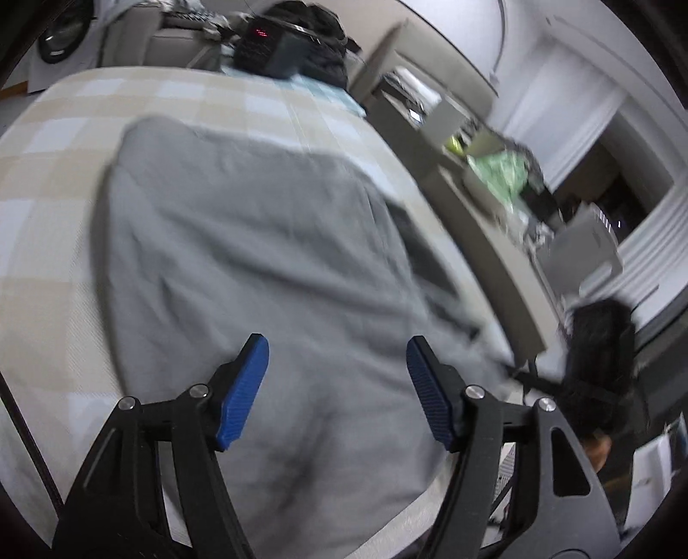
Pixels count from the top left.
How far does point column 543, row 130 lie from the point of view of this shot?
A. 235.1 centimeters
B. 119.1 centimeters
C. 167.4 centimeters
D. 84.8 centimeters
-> A
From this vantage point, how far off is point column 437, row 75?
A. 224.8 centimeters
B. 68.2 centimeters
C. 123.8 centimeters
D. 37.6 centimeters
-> A
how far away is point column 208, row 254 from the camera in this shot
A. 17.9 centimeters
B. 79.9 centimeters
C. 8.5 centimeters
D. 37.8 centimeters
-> A
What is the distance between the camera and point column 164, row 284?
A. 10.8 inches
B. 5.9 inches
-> B
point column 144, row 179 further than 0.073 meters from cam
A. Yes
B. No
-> A
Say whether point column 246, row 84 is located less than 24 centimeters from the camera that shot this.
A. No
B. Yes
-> A
